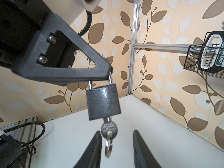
Prompt: Please state the horizontal and vertical adjustment that aligns the gripper's axis with the dark grey padlock located at (103, 101). Report lengths in millimeters. Use a full sentence.
Response: To point right at the dark grey padlock located at (103, 101), I need to shift 12 millimetres to the left and 31 millimetres up.

Prompt: Determine the lateral and vertical displacement of the end effector required to align it with the silver key located at (109, 127) in the end effector's frame. Report lengths in millimeters. Use a full sentence.
Response: The alignment correction needed for the silver key located at (109, 127) in the tool frame is 7 millimetres to the left and 10 millimetres up.

Prompt: what's the forward distance to the dark grey padlock located at (103, 101) from the fingertips along the tool axis
Report lengths in millimeters. Use a full sentence.
Response: Counting only the direction the gripper points, the dark grey padlock located at (103, 101) is ahead of the jaw tips by 11 millimetres.

